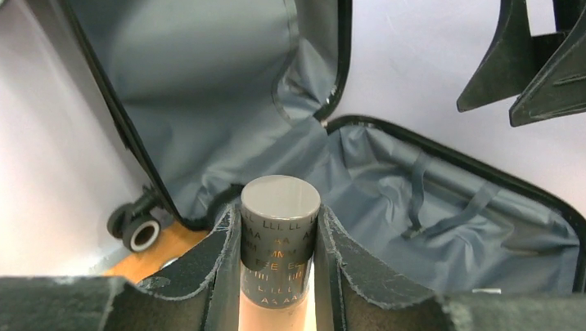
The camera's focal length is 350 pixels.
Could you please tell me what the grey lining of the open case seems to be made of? It seems to be made of a thin, slightly wrinkled fabric.
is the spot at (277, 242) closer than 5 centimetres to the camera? no
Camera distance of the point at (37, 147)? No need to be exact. It's 38 centimetres away.
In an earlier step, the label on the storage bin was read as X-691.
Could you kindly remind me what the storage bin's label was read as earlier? The storage bin's label was read as X-691.
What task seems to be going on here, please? Possibly packing or unpacking a suitcase
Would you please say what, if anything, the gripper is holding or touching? It appears to be holding a cylindrical object with a silvery-grey top and rows of dark letters around its side.
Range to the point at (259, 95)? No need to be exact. I'd say 55 centimetres.
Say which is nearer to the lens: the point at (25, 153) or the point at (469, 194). The point at (25, 153), by the look of it.
